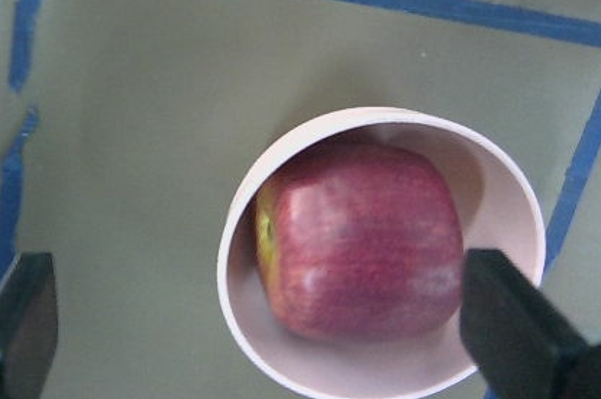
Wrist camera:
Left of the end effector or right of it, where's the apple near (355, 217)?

right

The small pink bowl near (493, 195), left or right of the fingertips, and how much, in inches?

right by 3.7 in

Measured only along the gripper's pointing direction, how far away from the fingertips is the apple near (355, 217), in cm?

approx. 6.4 cm

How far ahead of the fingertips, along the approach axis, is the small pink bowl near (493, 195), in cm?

approx. 9.9 cm

